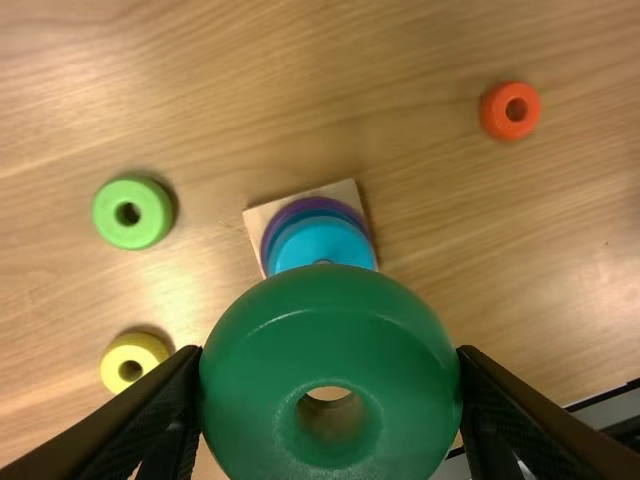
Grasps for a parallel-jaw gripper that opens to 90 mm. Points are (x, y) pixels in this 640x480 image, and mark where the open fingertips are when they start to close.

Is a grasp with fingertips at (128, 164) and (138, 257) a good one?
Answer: Yes

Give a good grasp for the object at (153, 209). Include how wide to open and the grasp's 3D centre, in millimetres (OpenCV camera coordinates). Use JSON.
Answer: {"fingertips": [[116, 163], [157, 258]], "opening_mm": 73, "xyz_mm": [-134, -18, 281]}

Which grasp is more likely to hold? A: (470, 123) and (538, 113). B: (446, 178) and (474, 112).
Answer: A

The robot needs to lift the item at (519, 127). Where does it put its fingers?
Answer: [[498, 70], [509, 154]]

